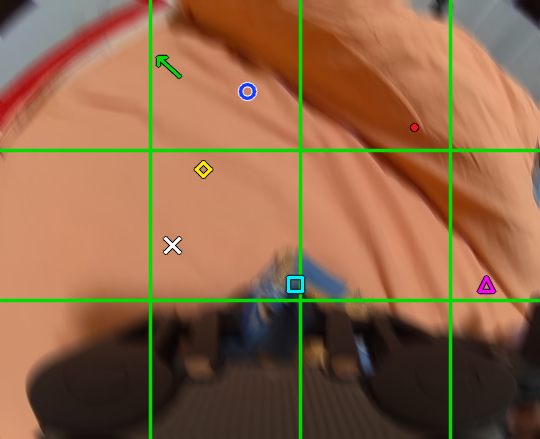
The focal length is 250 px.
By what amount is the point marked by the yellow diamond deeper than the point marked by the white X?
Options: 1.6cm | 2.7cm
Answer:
2.7cm
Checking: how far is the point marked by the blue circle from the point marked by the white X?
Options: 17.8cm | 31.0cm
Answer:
17.8cm
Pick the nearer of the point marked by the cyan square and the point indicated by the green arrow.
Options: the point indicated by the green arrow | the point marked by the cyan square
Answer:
the point marked by the cyan square
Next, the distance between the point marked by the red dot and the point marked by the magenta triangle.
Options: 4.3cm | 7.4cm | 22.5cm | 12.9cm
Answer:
22.5cm
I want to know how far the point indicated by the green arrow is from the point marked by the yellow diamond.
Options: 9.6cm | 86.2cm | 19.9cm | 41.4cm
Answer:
19.9cm
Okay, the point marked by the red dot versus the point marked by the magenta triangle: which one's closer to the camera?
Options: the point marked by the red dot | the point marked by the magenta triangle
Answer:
the point marked by the red dot
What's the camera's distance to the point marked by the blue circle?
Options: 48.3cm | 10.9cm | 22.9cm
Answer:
22.9cm
